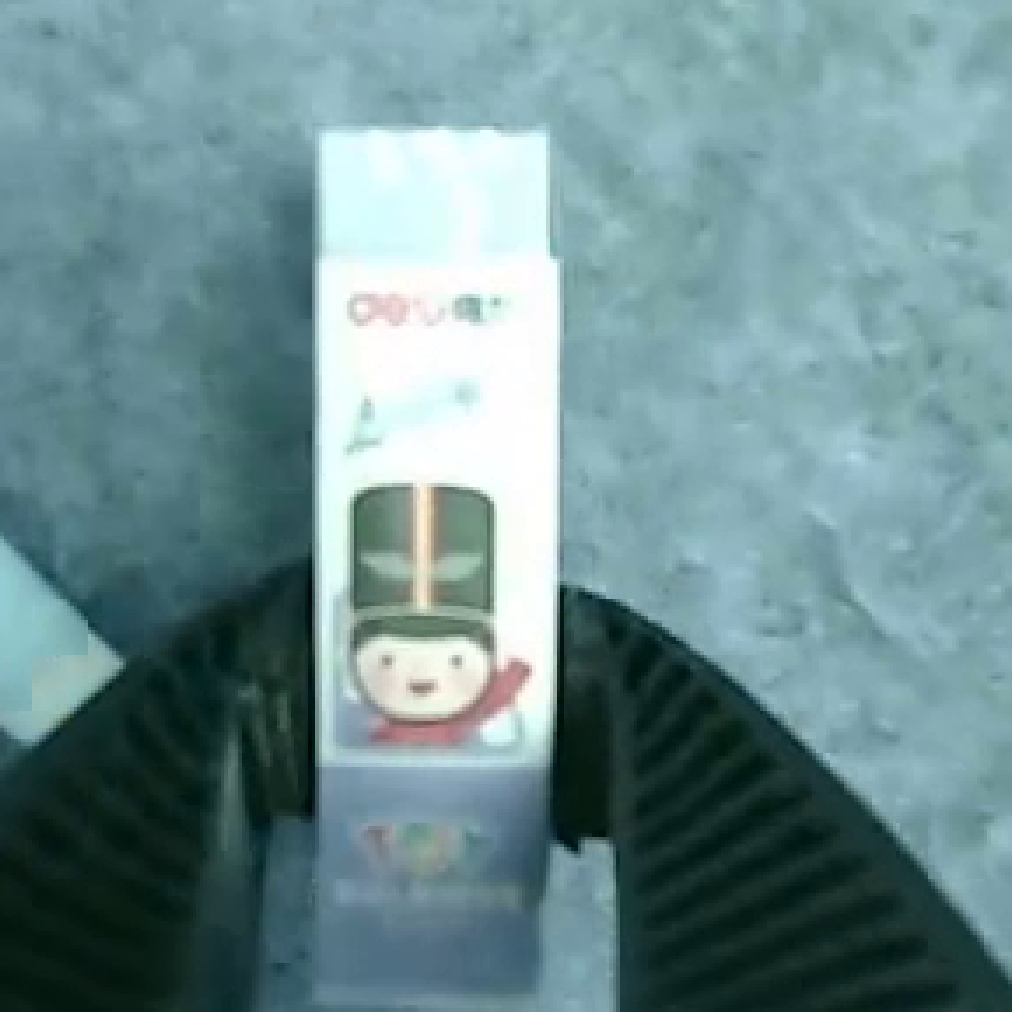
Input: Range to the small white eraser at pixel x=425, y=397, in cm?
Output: about 11.2cm
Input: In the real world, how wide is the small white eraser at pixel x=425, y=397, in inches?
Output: about 0.7in
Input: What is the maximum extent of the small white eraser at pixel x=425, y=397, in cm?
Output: about 6.5cm
